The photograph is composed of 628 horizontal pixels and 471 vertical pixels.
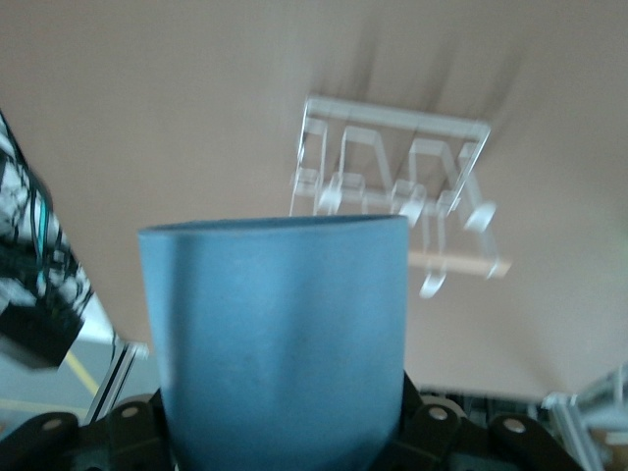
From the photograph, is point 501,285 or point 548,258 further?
point 501,285

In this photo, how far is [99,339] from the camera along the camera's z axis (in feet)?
3.199

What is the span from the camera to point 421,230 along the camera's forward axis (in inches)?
23.75

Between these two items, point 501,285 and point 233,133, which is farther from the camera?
point 501,285

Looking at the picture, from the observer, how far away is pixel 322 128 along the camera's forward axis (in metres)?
0.484

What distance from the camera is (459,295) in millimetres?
719

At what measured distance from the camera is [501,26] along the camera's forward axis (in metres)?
0.388

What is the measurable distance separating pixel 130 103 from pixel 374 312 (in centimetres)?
49.8

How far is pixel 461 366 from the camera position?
3.001ft

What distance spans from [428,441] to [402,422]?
0.088ft

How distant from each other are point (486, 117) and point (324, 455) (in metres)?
0.463

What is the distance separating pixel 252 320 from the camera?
0.284 ft

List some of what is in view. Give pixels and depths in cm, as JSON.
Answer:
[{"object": "rack", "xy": [392, 167], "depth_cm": 52.0}, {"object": "cup", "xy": [280, 335], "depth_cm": 8.8}]

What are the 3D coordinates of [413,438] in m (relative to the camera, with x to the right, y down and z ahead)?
(0.024, 0.050, 0.095)

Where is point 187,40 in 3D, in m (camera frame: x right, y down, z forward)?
(-0.144, -0.222, 0.420)

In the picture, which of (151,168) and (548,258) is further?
(548,258)

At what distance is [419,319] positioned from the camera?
0.786m

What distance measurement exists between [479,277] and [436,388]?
0.470 m
